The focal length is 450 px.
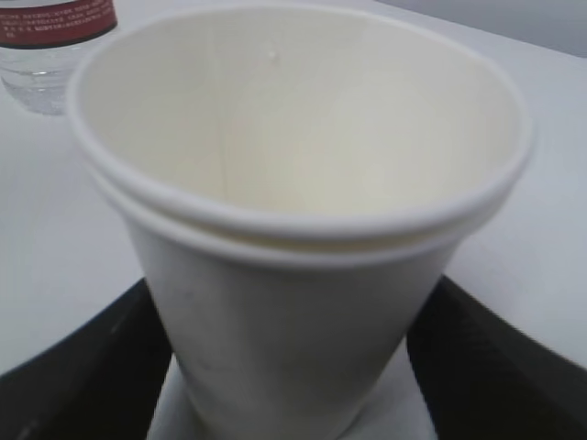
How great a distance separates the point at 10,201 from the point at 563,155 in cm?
24.6

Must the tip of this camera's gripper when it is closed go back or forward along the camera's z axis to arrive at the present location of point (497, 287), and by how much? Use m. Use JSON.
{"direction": "forward", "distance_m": 0.031}

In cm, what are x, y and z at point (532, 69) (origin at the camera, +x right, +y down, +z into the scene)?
(15.3, -8.6, 29.3)

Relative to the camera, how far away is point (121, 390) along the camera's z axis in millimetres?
86

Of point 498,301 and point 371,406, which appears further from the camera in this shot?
point 498,301

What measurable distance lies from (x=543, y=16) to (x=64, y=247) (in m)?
0.364

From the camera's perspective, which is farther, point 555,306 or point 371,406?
point 555,306

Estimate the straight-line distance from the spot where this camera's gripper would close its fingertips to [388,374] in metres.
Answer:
0.037

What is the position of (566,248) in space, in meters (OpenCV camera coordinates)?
(0.099, 0.017, 0.167)

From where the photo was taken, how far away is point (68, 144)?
218 millimetres

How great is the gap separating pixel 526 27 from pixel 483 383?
1.180 ft

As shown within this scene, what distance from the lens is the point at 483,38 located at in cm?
33.4

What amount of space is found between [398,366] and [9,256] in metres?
0.139

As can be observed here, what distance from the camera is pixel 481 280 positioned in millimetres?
154

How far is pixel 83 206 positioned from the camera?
18.4cm

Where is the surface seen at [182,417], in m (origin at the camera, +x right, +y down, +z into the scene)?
(-0.030, 0.057, 0.120)

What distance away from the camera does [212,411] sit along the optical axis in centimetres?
10.5

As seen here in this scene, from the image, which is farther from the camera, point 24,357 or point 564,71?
point 564,71

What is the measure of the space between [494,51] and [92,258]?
0.288m

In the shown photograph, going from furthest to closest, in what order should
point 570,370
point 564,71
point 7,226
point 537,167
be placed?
point 564,71
point 537,167
point 7,226
point 570,370

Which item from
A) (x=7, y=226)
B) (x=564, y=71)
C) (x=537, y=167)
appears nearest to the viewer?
(x=7, y=226)

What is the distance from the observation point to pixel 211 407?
103mm

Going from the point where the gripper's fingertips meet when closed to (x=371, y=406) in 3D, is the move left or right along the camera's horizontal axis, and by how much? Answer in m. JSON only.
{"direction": "right", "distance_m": 0.021}

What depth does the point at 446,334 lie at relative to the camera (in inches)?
3.76

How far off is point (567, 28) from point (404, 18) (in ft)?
0.395

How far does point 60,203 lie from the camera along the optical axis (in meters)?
0.186

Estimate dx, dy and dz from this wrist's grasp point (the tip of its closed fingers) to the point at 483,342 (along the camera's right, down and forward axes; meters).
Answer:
(0.035, 0.000, -0.039)
